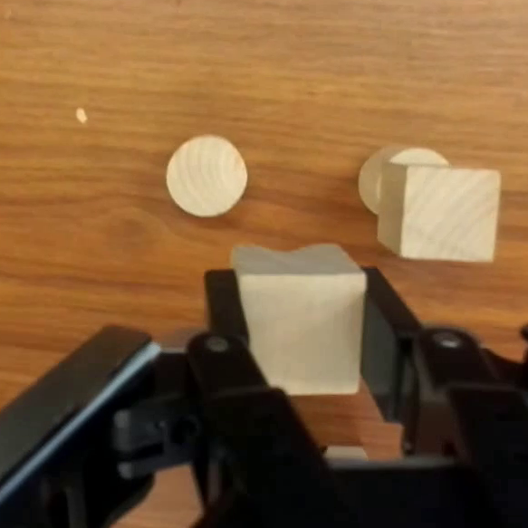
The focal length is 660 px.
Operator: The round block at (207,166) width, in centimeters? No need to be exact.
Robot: 3 centimeters
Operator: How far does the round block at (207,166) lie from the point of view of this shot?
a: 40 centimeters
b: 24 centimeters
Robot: b: 24 centimeters
